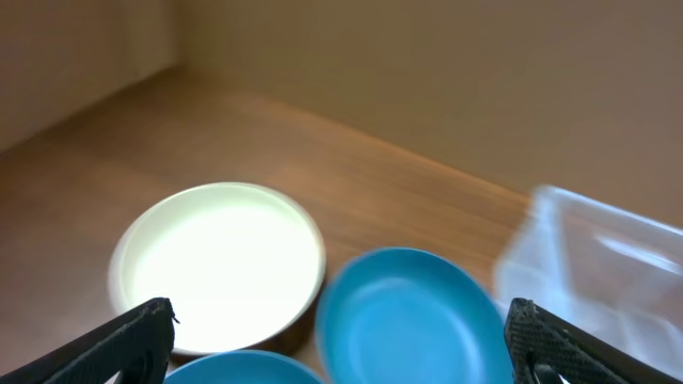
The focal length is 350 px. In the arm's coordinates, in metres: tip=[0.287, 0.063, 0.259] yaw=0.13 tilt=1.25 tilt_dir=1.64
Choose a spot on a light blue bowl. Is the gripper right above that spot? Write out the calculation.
Light blue bowl: pixel (409, 321)
Going straight down, the gripper lands: below the image
Offset right in the image ≈ 0.127 m
Offset up in the image ≈ 0.129 m
Image right, in the arm's axes = (cos(yaw), sin(yaw)) = (cos(0.13), sin(0.13)) = (0.992, 0.130)
Image up, in the arm's axes = (-sin(yaw), cos(yaw)) = (-0.130, 0.992)
Move = offset right × image right + offset up × image up = 0.127 × (0.992, 0.130) + 0.129 × (-0.130, 0.992) = (0.109, 0.144) m
Target = tip + move = (0.287, 0.063) + (0.109, 0.144) = (0.396, 0.207) m
Length of the move = √(0.109² + 0.144²) = 0.181 m
Lined up (within 0.02 m)? 0.181 ≥ 0.02, so no
